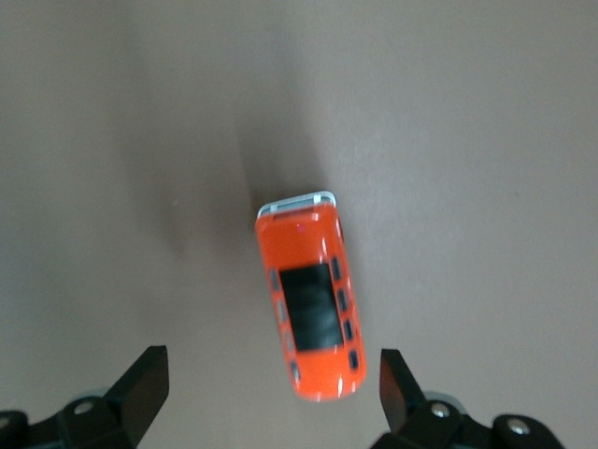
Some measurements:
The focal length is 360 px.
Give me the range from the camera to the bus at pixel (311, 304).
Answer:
191mm
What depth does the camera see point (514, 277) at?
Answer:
245mm
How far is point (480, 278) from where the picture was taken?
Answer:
246mm
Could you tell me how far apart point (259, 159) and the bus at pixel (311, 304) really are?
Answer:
102mm
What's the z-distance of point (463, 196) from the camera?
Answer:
238mm
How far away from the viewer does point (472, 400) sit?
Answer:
260mm
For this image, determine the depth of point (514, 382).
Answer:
257mm
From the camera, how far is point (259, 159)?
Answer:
238mm
